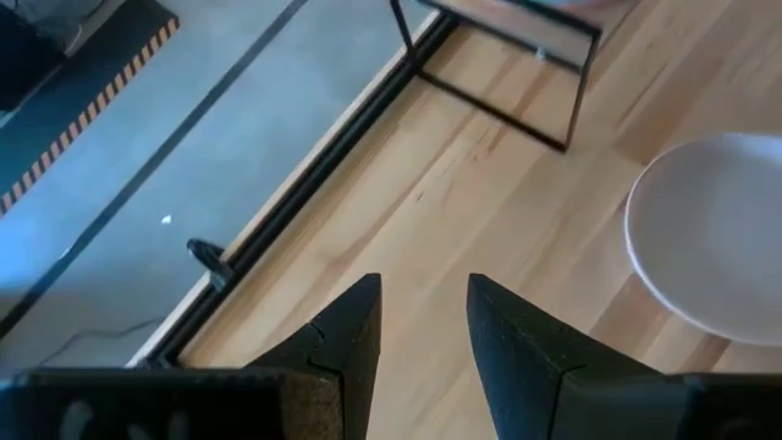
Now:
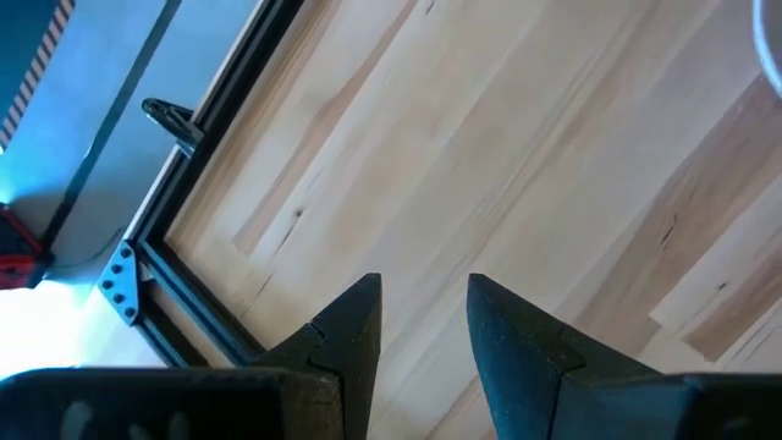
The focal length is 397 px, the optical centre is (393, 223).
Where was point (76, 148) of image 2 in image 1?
[54, 247]
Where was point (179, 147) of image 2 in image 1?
[210, 280]
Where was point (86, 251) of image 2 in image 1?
[32, 356]
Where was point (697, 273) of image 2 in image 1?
hidden
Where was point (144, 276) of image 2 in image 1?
hidden
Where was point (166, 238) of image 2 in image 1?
[181, 356]
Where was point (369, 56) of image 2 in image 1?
[373, 226]
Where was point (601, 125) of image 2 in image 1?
[539, 293]
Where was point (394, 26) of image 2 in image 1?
[392, 207]
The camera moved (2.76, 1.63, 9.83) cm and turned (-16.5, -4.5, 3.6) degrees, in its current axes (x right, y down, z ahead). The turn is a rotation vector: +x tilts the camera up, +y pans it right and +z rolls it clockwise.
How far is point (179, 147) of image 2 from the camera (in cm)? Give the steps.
Same point in image 1: (210, 280)
Lens distortion: small
Without the rotation = (210, 280) rotated by (16.5, 4.5, -3.6) degrees = (247, 175)
Disparity in x = 247 - 179 = 68 px
Pixels from centre = 247 - 393 = -146 px
Depth = (focal length * move right - pixels from centre * move ahead) / disparity = (397 * 2.76 - (-146) * 9.83) / 68 = (1095.72 - (-1435.18)) / 68 = 2530.9 / 68 = 37.2 cm
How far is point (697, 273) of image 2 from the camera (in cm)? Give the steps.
Same point in image 1: hidden, so can't triangulate
Estimated depth: about 24.5 cm
